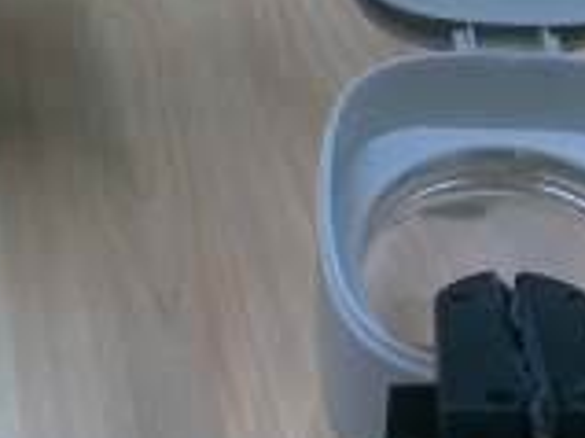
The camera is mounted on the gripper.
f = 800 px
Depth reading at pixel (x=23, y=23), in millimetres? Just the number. 337
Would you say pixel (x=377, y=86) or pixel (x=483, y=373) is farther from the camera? pixel (x=377, y=86)
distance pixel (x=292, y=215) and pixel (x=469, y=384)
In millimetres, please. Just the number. 193
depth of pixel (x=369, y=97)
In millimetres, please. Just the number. 162
